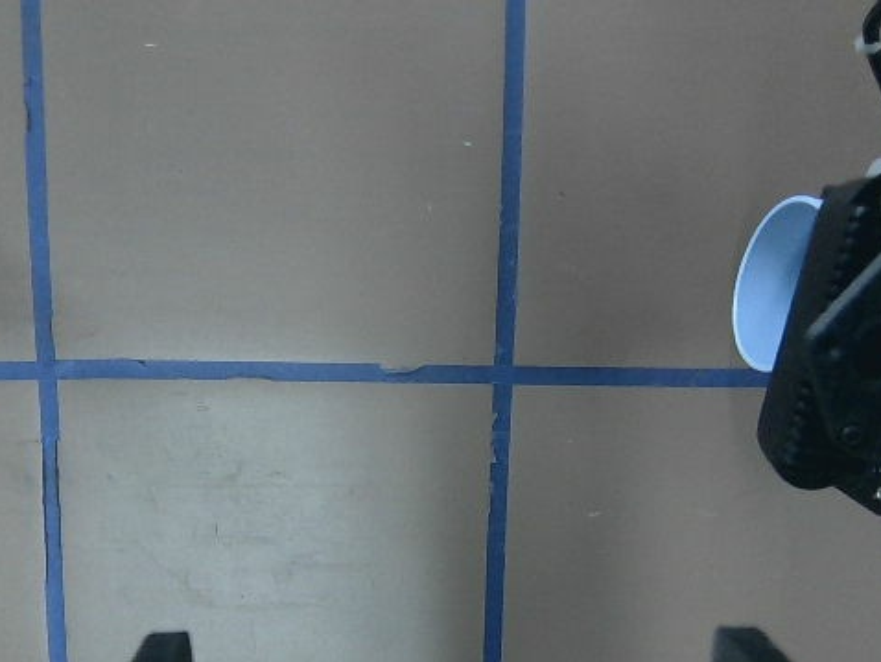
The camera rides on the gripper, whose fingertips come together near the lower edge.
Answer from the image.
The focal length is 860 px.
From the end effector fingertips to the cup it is 33.9 centimeters.
